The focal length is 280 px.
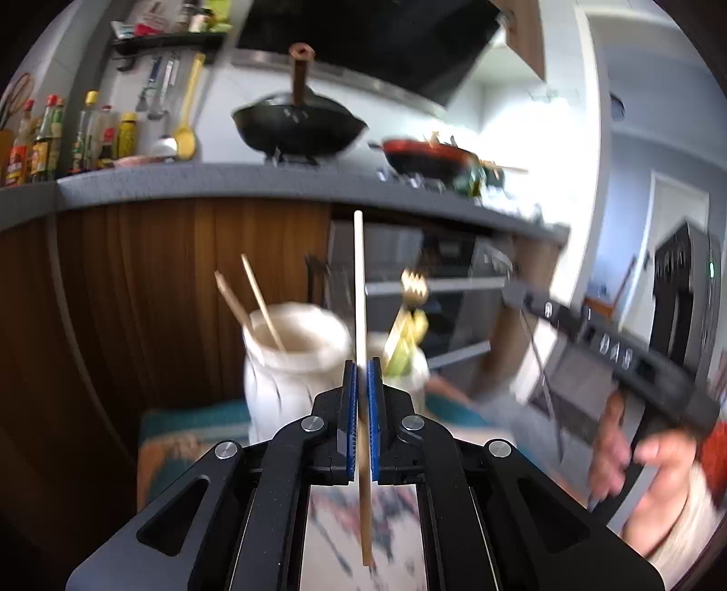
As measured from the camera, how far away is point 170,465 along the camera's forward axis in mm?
197

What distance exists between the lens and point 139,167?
24.2 centimetres

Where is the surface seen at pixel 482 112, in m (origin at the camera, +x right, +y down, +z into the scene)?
(0.648, -1.029, 1.175)

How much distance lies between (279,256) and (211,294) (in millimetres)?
124

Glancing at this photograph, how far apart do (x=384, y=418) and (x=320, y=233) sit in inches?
15.67

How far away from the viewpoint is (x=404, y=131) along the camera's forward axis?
40.79 inches

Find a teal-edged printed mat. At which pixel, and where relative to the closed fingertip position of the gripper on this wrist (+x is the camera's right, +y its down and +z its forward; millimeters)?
(191, 423), offset (-199, 107, 127)

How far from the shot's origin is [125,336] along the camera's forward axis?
329 millimetres

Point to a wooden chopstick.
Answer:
[358, 282]

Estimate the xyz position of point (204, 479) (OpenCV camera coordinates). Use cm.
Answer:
(-4.2, 4.7, 5.3)

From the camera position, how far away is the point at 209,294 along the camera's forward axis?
387 millimetres

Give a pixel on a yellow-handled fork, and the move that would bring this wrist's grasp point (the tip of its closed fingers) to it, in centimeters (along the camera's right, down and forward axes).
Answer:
[410, 290], offset (5.2, -4.6, 17.5)

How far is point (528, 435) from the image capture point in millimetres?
950

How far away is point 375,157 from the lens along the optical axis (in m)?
1.029

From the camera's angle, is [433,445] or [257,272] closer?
[433,445]

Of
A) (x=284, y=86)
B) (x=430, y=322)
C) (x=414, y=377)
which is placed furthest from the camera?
(x=284, y=86)

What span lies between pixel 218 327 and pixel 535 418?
132.1 centimetres

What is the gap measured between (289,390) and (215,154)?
88.1 centimetres

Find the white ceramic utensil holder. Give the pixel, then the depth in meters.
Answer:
(290, 363), 0.179 meters

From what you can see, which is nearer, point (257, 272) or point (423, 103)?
point (257, 272)

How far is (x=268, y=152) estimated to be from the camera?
23.24 inches
